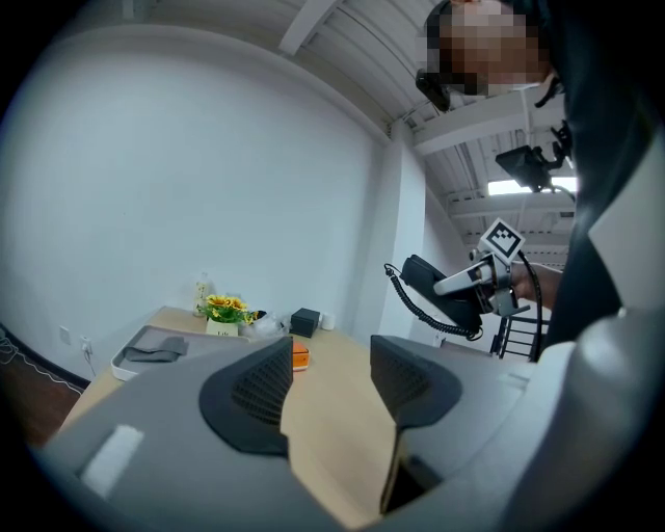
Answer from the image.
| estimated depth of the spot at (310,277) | 1.058m |
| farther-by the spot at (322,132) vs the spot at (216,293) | 0.291m |
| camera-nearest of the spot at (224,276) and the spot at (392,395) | The spot at (392,395) |
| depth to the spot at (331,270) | 1.168m |
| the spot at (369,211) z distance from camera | 1.375m |
